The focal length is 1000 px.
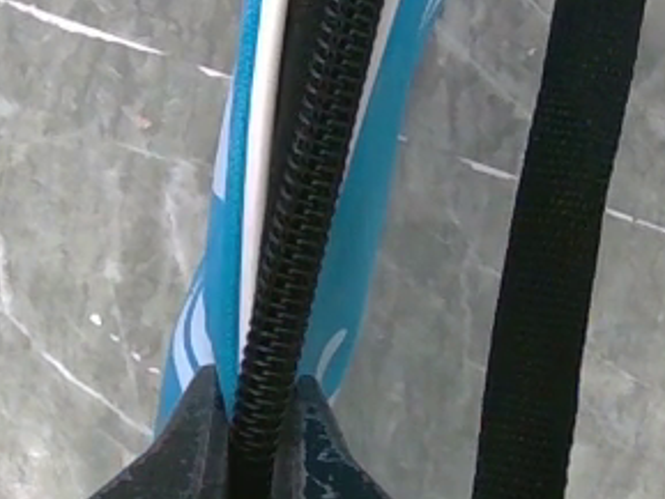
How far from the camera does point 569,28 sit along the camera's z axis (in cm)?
34.5

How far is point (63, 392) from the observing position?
37.3 centimetres

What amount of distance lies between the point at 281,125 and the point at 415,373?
0.826 ft

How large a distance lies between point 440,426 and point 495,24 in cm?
14.4

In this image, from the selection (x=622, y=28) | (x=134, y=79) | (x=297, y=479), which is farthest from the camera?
(x=134, y=79)

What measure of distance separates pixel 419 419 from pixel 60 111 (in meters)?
0.175

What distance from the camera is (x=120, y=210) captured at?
1.211 feet

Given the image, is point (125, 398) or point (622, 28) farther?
point (125, 398)

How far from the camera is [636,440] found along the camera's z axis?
0.347 metres

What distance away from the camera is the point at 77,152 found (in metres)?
0.371

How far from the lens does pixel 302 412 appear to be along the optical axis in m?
0.120

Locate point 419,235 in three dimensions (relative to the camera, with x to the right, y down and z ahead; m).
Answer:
(0.031, -0.005, 0.355)

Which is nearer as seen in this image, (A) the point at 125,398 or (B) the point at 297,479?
(B) the point at 297,479

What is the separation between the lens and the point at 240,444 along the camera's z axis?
0.360ft

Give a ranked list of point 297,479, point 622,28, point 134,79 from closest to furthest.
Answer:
point 297,479, point 622,28, point 134,79

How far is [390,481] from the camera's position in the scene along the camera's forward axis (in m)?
0.358

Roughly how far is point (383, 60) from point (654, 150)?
0.251m

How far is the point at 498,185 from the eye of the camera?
352 millimetres

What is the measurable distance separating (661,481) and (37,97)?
0.872 ft

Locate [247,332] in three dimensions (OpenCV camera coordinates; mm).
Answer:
(-10, 10, 117)

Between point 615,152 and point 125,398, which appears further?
point 125,398

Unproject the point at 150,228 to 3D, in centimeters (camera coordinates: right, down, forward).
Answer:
(-6.7, -0.7, 36.8)

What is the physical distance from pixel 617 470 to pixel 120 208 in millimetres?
203
